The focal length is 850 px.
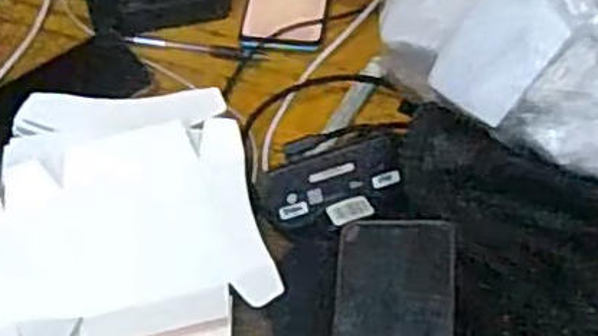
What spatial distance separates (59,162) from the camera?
0.654 meters

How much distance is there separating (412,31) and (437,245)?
6.58 inches

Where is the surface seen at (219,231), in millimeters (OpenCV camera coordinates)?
(-59, 47, 621)

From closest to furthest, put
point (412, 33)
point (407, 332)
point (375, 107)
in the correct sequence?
point (407, 332)
point (412, 33)
point (375, 107)

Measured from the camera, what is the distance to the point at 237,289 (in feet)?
1.954

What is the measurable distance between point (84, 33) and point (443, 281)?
40.0 centimetres

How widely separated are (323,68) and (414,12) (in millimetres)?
122

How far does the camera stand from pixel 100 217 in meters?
0.629

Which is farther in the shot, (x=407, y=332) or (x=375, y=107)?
(x=375, y=107)

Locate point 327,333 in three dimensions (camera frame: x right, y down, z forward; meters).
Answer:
(0.019, 0.113, 0.575)

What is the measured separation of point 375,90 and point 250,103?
105 millimetres

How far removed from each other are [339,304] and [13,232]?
0.250m

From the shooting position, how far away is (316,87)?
735mm

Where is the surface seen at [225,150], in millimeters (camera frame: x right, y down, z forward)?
(-58, -13, 658)

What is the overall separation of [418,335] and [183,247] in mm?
180

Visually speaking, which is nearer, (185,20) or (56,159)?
(56,159)

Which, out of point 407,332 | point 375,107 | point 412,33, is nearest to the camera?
point 407,332

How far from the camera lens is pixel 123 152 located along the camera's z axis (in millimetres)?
659

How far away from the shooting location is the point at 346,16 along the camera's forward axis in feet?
2.541

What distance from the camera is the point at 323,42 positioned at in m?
0.760

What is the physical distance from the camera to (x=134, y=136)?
0.667 m

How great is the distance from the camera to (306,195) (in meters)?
0.624
